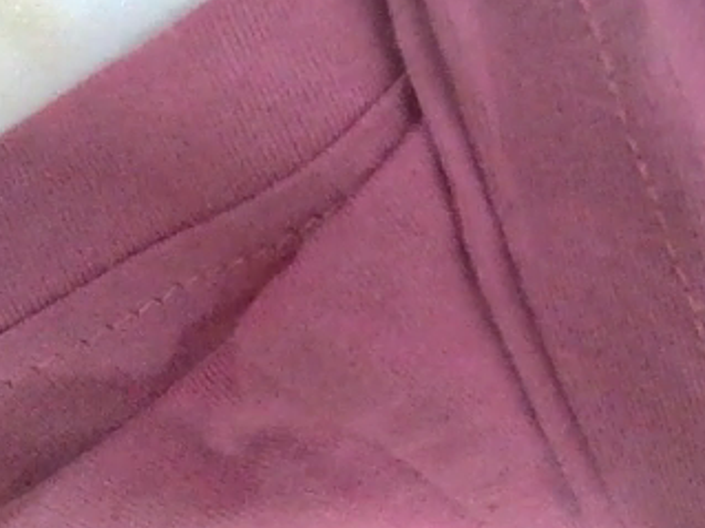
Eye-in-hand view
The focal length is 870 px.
[request] Distance from the surface at (133, 122) to the surface at (604, 157)? Roughly is fine. Don't use digits.
[reply] five centimetres
[request] If I'm looking through this camera, how far away is the surface at (628, 118)? Roughly is fine. Don't use digits.
[reply] nine centimetres
[request] I'd like the distance from the camera to the surface at (686, 294). Roughly is fine. Don't use digits.
[reply] ten centimetres
[request] What depth does the camera see the surface at (133, 122) at? Roughly is fine. Don't use digits.
[reply] nine centimetres
[request] What depth does the camera see the surface at (241, 442) at? Roughly is fine. Don't use digits.
[reply] nine centimetres
